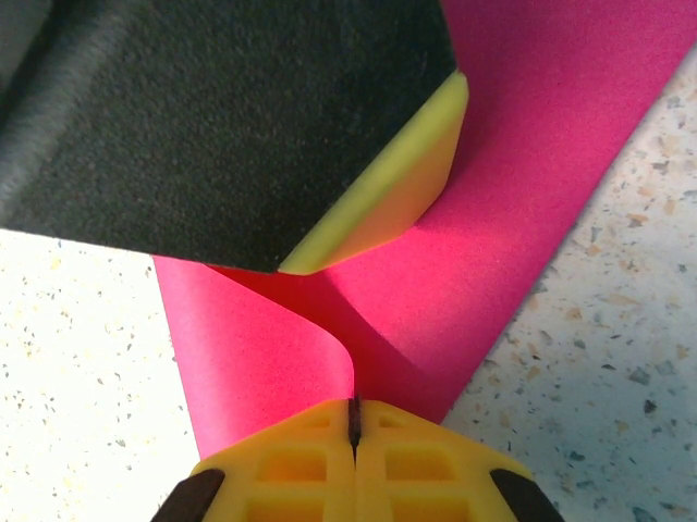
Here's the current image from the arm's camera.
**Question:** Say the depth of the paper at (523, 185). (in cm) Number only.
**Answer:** 8.5

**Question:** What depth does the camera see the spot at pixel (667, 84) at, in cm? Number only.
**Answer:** 7.6

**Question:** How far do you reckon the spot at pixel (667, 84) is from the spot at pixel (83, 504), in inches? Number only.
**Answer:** 7.8

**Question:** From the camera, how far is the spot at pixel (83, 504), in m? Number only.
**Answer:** 0.143

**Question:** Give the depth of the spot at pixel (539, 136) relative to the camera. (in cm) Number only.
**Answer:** 8.4

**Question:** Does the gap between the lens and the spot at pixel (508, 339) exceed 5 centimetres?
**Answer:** Yes

